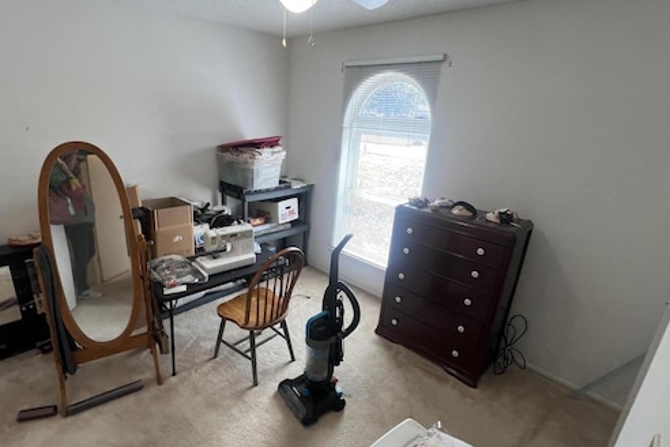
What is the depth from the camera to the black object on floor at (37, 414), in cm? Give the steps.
Opposite edges: (16, 417), (58, 409)
Real size parallel to the image plane: about 22.6 cm
Size in the image = sqrt((58 - 16)^2 + (417 - 409)^2) = 43 px
Focal length: about 340 px
Depth = focal length * real size / size in the image = 340 * 22.6 / 43 = 178.7 cm
